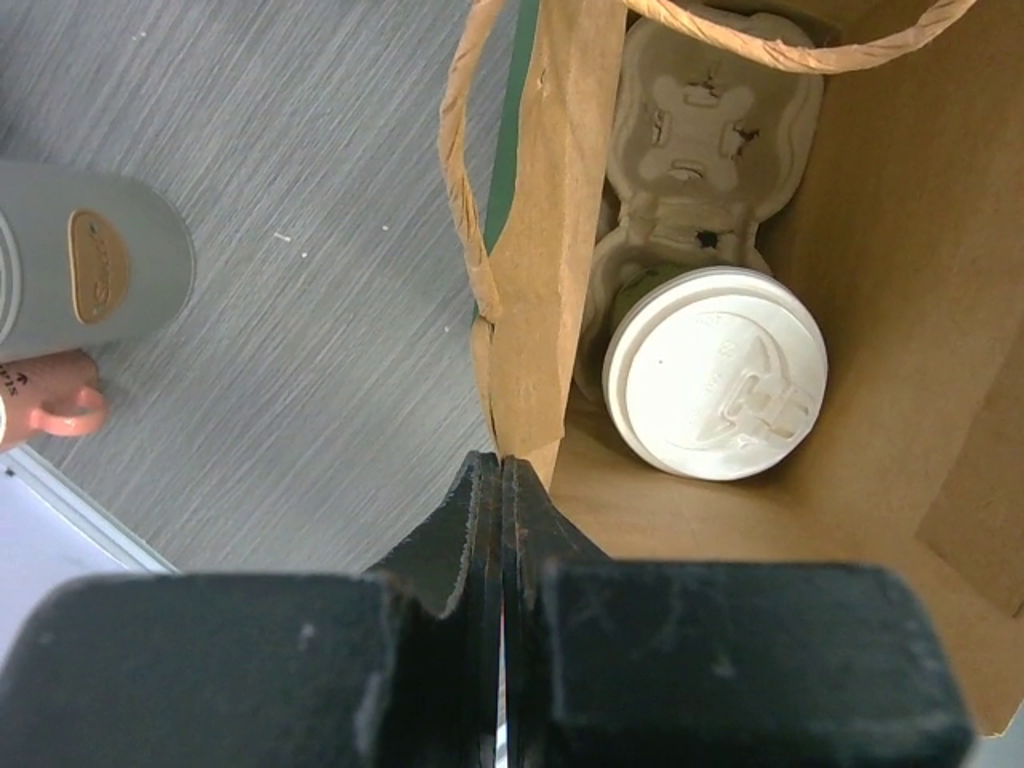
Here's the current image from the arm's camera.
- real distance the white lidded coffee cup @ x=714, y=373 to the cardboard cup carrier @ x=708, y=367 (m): 0.004
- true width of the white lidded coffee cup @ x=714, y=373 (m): 0.089
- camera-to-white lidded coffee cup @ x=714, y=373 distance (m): 0.252
